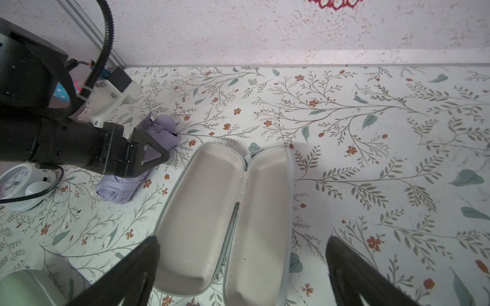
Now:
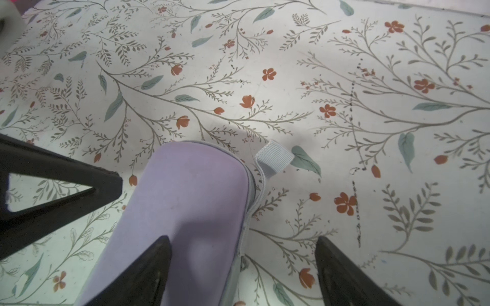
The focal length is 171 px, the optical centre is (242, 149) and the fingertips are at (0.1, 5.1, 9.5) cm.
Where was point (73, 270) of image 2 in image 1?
[137, 227]
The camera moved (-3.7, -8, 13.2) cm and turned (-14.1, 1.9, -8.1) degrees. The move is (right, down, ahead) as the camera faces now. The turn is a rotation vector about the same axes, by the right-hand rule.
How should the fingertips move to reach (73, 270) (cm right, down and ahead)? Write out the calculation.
Match in image 1: (137, 227)
Lens distortion: small
Corrected for the turn = (137, 227) rotated by (14.1, -1.9, 8.1) degrees = (130, 167)
Disparity in y = 167 - 270 = -103 px
Pixels from centre = 167 - 149 = 18 px
Depth = (focal length · move down - pixels from centre · move ahead) / disparity = (171 · (-8) - 18 · 13.2) / (-103) = (-1368 - 237.6) / (-103) = -1605.6 / (-103) = 15.6 cm
Right of the camera ≈ -15.5 cm
Down from the camera ≈ 10.3 cm
From the fingertips = (right, down, depth) - fingertips = (-15.5, 10.3, 15.6) - (0.1, 5.1, 9.5) = (-15.6, 5.2, 6.1) cm
Between the fingers? no
